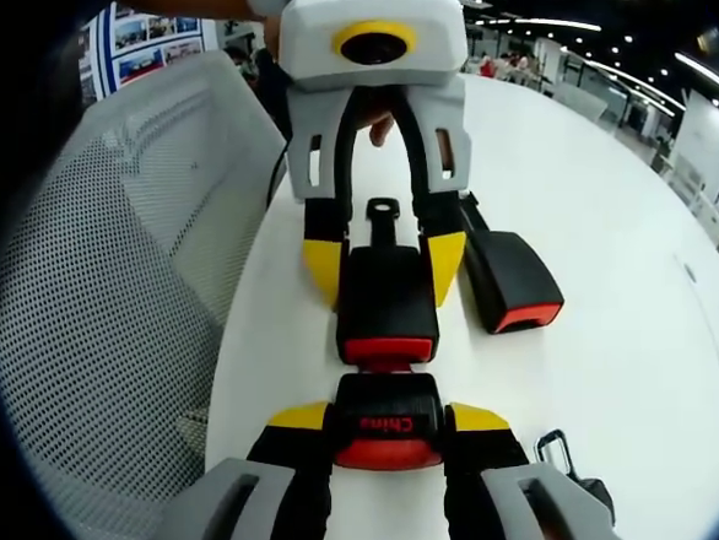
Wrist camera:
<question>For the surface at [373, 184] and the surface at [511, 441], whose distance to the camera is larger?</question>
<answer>the surface at [373, 184]</answer>
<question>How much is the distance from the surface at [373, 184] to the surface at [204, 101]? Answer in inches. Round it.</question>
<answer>8 in</answer>
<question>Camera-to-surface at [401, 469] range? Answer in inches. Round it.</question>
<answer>3 in</answer>
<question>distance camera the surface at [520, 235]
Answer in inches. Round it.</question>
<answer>8 in</answer>
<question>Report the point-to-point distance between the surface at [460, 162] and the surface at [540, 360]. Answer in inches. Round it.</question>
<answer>5 in</answer>
